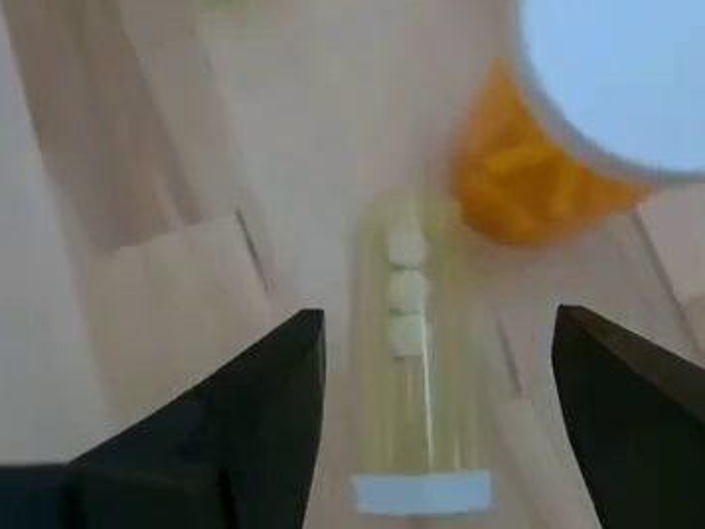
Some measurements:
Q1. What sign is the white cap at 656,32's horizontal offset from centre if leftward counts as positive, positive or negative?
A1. negative

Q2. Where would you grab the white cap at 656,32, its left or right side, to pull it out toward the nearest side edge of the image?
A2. right

